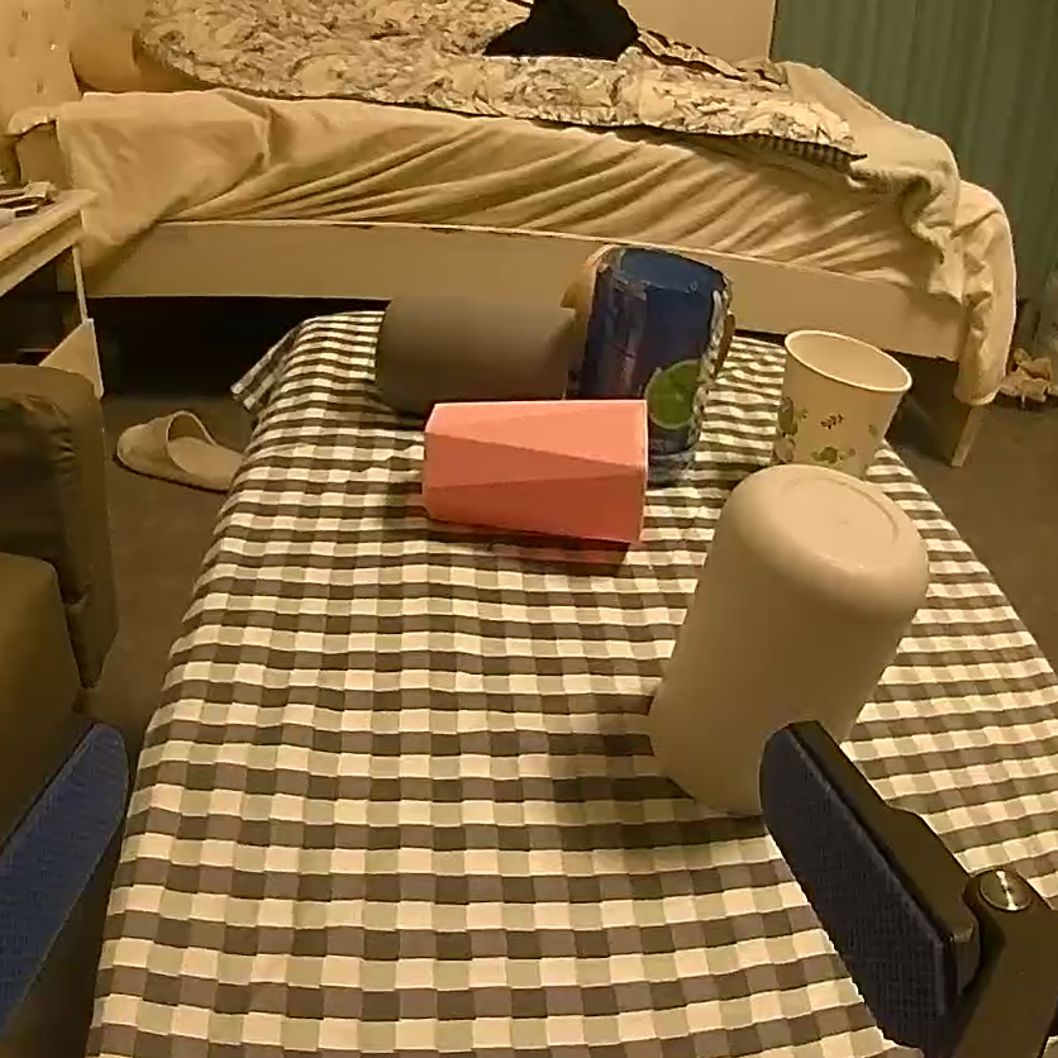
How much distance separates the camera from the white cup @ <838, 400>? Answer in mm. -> Roughly 344 millimeters from the viewpoint.
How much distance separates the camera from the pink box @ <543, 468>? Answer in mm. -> Roughly 322 millimeters from the viewpoint.
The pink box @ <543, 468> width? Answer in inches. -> Something like 2.2 inches.
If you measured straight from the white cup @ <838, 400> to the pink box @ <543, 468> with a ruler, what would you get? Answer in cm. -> Approximately 15.8 centimeters.
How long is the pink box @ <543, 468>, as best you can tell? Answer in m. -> Around 0.094 meters long.
